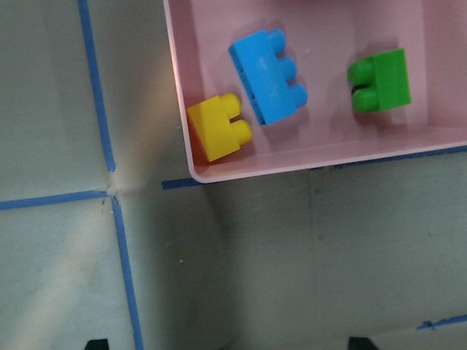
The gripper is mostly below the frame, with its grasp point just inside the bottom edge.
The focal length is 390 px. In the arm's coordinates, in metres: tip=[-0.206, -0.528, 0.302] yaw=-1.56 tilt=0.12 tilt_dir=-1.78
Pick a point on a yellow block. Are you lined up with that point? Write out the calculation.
Yellow block: at (221, 136)
Spot straight below the gripper: (183, 216)
Error right in the picture ≈ 0.042 m
Error up in the picture ≈ 0.093 m
Picture right, in the arm's axes = (cos(yaw), sin(yaw)) = (cos(-1.56), sin(-1.56)) = (0.011, -1.000)
Picture up, in the arm's axes = (-sin(yaw), cos(yaw)) = (1.000, 0.011)
Move = error right × picture right + error up × picture up = 0.042 × (0.011, -1.000) + 0.093 × (1.000, 0.011) = (0.093, -0.041) m
New position = tip + move = (-0.206, -0.528) + (0.093, -0.041) = (-0.113, -0.569) m
Distance to move = √(0.093² + (-0.041)²) = 0.102 m
Lined up (within 0.02 m)? 0.102 ≥ 0.02, so no
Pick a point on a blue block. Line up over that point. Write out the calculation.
Blue block: at (266, 75)
Spot straight below the gripper: (183, 216)
Error right in the picture ≈ 0.091 m
Error up in the picture ≈ 0.156 m
Picture right, in the arm's axes = (cos(yaw), sin(yaw)) = (cos(-1.56), sin(-1.56)) = (0.011, -1.000)
Picture up, in the arm's axes = (-sin(yaw), cos(yaw)) = (1.000, 0.011)
Move = error right × picture right + error up × picture up = 0.091 × (0.011, -1.000) + 0.156 × (1.000, 0.011) = (0.157, -0.089) m
New position = tip + move = (-0.206, -0.528) + (0.157, -0.089) = (-0.049, -0.617) m
Distance to move = √(0.157² + (-0.089)²) = 0.180 m
Lined up before the move (within 0.02 m)? 0.180 ≥ 0.02, so no
